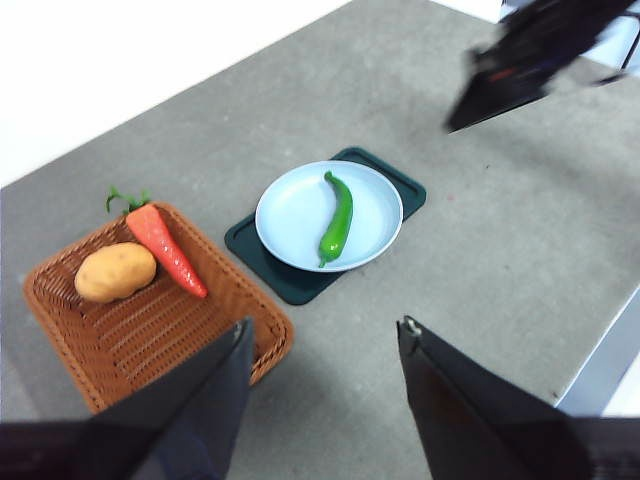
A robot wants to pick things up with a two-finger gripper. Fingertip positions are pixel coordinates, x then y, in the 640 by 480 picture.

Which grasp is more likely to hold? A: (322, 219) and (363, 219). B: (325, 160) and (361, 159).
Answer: A

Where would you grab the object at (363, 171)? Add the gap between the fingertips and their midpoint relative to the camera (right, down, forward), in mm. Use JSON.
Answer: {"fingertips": [[326, 218], [360, 216]], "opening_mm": 48, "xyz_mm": [23, -33, 645]}

